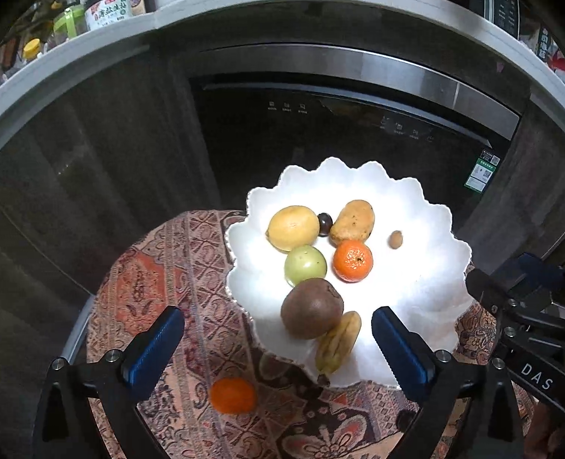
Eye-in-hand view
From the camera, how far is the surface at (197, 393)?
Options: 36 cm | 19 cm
19 cm
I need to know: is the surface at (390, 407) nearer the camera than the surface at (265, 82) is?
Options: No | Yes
Yes
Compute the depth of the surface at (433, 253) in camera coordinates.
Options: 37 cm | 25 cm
25 cm
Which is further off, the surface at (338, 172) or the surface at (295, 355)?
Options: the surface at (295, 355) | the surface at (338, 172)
the surface at (338, 172)
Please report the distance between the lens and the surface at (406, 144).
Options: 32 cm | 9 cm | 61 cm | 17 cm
32 cm
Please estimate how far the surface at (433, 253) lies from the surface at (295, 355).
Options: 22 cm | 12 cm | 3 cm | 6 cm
22 cm
